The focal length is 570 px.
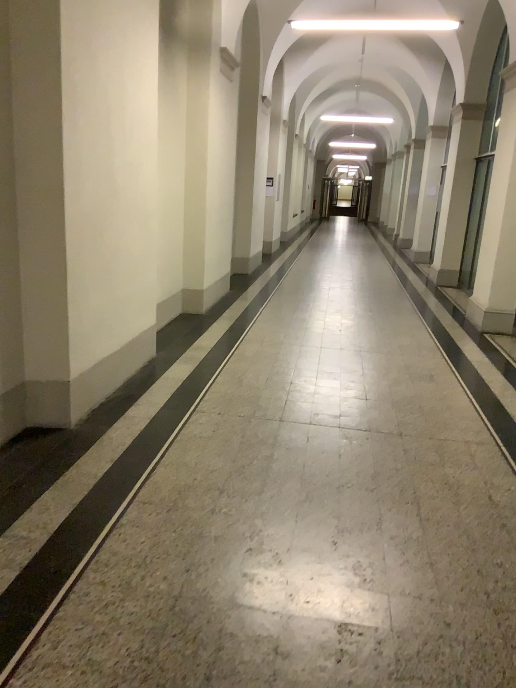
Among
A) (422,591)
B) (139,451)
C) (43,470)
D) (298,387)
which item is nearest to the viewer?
(422,591)

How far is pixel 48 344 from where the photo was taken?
11.2 ft

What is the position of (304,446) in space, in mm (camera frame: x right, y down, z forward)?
(288, 677, 3533)

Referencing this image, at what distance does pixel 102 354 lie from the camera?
4.09 meters

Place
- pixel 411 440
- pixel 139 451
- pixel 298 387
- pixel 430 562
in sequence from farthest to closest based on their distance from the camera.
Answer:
pixel 298 387 → pixel 411 440 → pixel 139 451 → pixel 430 562

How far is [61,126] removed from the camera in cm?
320

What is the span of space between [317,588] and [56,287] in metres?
2.19

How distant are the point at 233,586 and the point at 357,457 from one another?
1396 millimetres

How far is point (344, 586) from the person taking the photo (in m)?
2.29

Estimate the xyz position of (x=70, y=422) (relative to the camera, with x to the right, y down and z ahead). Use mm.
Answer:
(-1179, 539, 3605)

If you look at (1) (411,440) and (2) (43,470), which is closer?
(2) (43,470)

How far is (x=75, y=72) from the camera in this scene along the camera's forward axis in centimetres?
329

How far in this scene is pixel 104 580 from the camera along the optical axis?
2229 millimetres

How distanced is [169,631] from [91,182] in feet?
8.83

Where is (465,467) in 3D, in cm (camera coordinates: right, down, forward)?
(123, 77, 338)

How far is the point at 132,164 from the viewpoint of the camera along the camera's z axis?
428 centimetres

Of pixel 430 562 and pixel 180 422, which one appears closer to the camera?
pixel 430 562

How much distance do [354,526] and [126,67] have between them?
10.9ft

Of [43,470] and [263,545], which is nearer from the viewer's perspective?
[263,545]

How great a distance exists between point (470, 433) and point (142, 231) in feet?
9.66

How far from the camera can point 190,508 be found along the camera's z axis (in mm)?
2775

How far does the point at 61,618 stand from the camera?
79.9 inches

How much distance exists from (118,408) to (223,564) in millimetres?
1825
